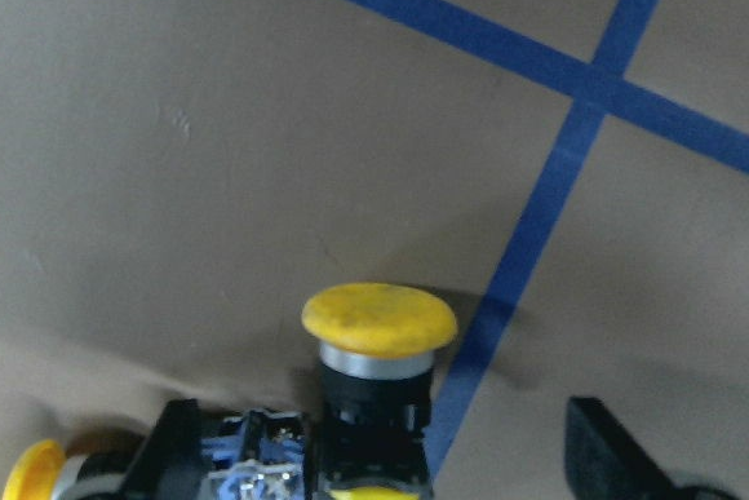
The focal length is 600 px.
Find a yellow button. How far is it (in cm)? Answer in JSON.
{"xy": [377, 319], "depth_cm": 13.9}
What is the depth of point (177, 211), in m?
0.166
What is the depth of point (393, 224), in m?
0.167
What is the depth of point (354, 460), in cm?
14.1
